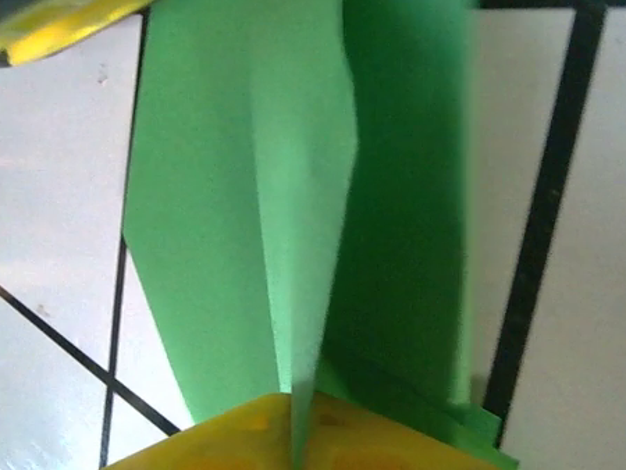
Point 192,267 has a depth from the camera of 12.4 centimeters.
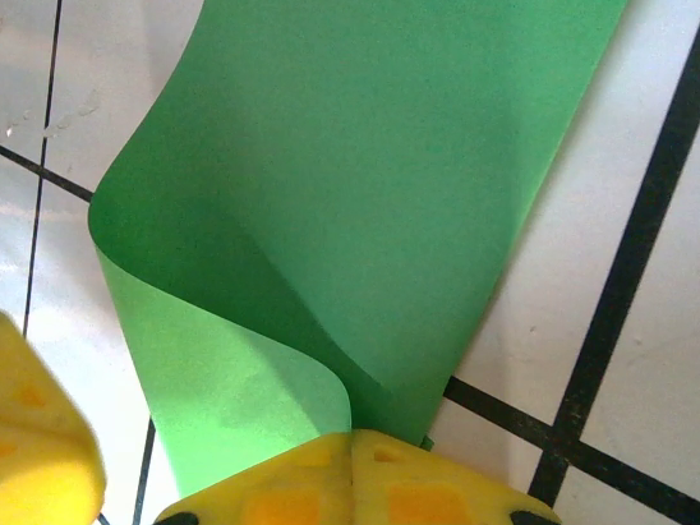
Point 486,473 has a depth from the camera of 8.0 centimeters.
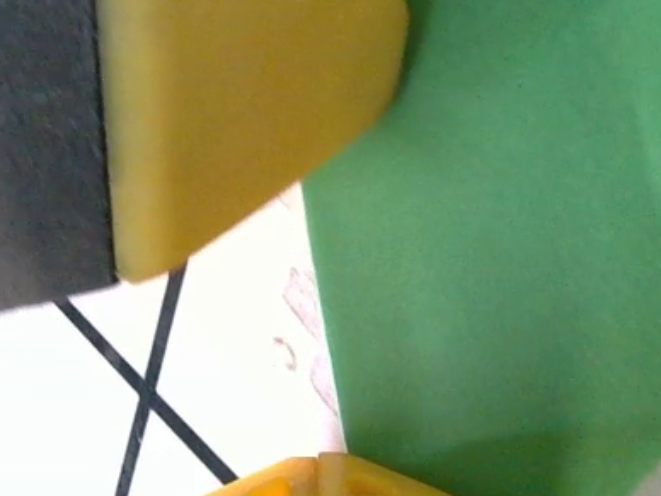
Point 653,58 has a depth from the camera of 6.4 centimeters.
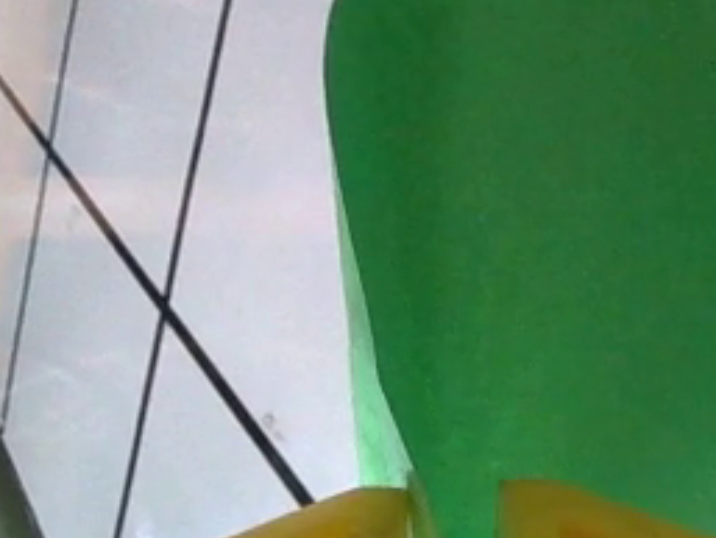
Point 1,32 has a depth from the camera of 38.7 centimeters.
